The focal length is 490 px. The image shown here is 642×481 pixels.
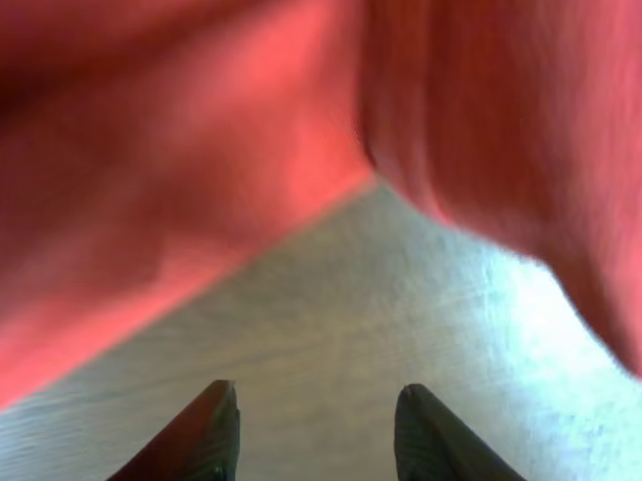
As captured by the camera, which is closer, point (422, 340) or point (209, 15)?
point (209, 15)

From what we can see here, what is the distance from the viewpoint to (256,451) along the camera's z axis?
0.159 meters

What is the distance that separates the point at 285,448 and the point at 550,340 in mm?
90

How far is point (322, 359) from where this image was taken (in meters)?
0.144

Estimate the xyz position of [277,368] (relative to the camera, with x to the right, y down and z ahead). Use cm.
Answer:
(-1.3, 3.8, 14.4)

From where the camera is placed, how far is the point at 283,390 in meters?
0.148

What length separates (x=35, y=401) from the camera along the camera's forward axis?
0.145 meters

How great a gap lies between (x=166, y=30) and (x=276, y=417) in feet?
0.376

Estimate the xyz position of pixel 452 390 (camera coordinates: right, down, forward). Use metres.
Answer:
(0.041, 0.047, 0.152)

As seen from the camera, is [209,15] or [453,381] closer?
[209,15]

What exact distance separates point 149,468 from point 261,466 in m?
0.112

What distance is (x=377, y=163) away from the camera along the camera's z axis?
11.5 centimetres

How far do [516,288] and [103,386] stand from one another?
0.124 m

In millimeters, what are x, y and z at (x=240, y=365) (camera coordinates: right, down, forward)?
(-24, 37, 143)

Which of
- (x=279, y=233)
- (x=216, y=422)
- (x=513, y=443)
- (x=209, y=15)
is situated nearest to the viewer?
(x=216, y=422)

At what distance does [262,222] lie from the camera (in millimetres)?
120

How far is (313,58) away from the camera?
10.5cm

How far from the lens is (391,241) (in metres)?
0.128

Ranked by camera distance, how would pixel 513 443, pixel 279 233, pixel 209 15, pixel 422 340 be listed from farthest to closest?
pixel 513 443, pixel 422 340, pixel 279 233, pixel 209 15

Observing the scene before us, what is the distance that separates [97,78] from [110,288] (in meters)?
0.053

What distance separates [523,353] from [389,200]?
67 mm

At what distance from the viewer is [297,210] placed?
0.120m

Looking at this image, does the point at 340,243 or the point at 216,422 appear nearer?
the point at 216,422
